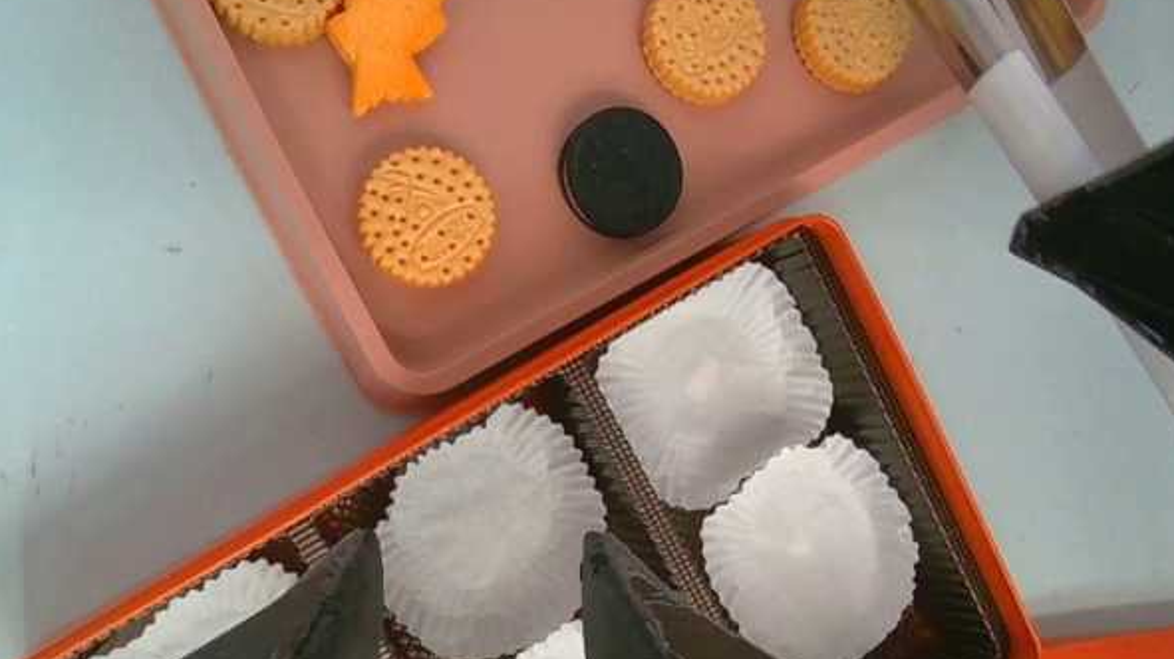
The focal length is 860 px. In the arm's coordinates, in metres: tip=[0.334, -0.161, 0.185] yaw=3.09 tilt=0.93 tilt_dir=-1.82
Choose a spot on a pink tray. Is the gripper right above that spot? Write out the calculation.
Pink tray: at (535, 60)
Going straight down, the gripper lands at: (375, 510)
Error right in the picture ~ 0.058 m
Error up in the picture ~ 0.164 m
Picture right, in the arm's axes = (cos(yaw), sin(yaw)) = (cos(3.09), sin(3.09)) = (-0.999, 0.052)
Picture up, in the arm's axes = (-sin(yaw), cos(yaw)) = (-0.052, -0.999)
Move = error right * picture right + error up * picture up = 0.058 * (-0.999, 0.052) + 0.164 * (-0.052, -0.999) = (-0.066, -0.161) m
New position = tip + move = (0.334, -0.161) + (-0.066, -0.161) = (0.268, -0.322) m
Distance to move = sqrt((-0.066)**2 + (-0.161)**2) = 0.174 m
Lined up (within 0.02 m)? 0.174 >= 0.02, so no
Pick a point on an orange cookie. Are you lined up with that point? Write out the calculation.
Orange cookie: at (430, 209)
Going straight down, the gripper lands at: (375, 510)
Error right in the picture ~ 0.017 m
Error up in the picture ~ 0.103 m
Picture right, in the arm's axes = (cos(yaw), sin(yaw)) = (cos(3.09), sin(3.09)) = (-0.999, 0.052)
Picture up, in the arm's axes = (-sin(yaw), cos(yaw)) = (-0.052, -0.999)
Move = error right * picture right + error up * picture up = 0.017 * (-0.999, 0.052) + 0.103 * (-0.052, -0.999) = (-0.022, -0.102) m
New position = tip + move = (0.334, -0.161) + (-0.022, -0.102) = (0.312, -0.263) m
Distance to move = sqrt((-0.022)**2 + (-0.102)**2) = 0.104 m
Lined up (within 0.02 m)? 0.104 >= 0.02, so no
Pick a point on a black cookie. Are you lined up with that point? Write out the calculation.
Black cookie: at (622, 163)
Going straight down, the gripper lands at: (375, 510)
Error right in the picture ~ 0.088 m
Error up in the picture ~ 0.124 m
Picture right, in the arm's axes = (cos(yaw), sin(yaw)) = (cos(3.09), sin(3.09)) = (-0.999, 0.052)
Picture up, in the arm's axes = (-sin(yaw), cos(yaw)) = (-0.052, -0.999)
Move = error right * picture right + error up * picture up = 0.088 * (-0.999, 0.052) + 0.124 * (-0.052, -0.999) = (-0.094, -0.119) m
New position = tip + move = (0.334, -0.161) + (-0.094, -0.119) = (0.240, -0.280) m
Distance to move = sqrt((-0.094)**2 + (-0.119)**2) = 0.152 m
Lined up (within 0.02 m)? 0.152 >= 0.02, so no
